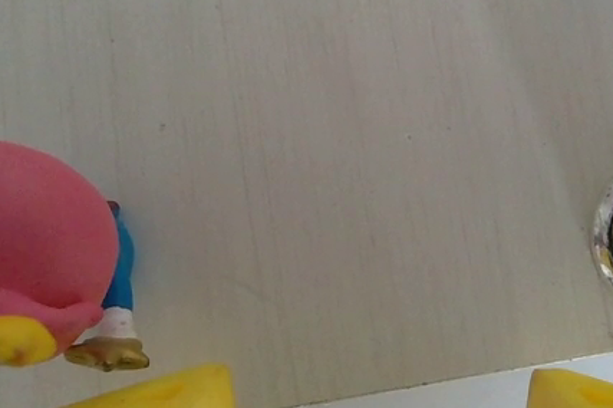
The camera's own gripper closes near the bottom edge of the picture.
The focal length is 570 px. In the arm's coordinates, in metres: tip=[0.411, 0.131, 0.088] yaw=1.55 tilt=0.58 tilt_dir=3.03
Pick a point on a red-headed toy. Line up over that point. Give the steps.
Red-headed toy: at (12, 259)
Where the gripper would land: (379, 382)
Offset right in the image ~ -0.044 m
Offset up in the image ~ 0.023 m
Image right, in the arm's axes = (cos(yaw), sin(yaw)) = (cos(1.55), sin(1.55)) = (0.021, 1.000)
Image up, in the arm's axes = (-sin(yaw), cos(yaw)) = (-1.000, 0.021)
Move = offset right * image right + offset up * image up = -0.044 * (0.021, 1.000) + 0.023 * (-1.000, 0.021) = (-0.024, -0.044) m
Goal = tip + move = (0.411, 0.131) + (-0.024, -0.044) = (0.387, 0.087) m
Length of the move = sqrt((-0.024)**2 + (-0.044)**2) = 0.050 m
Lined up before the move (within 0.02 m)? 0.050 >= 0.02, so no
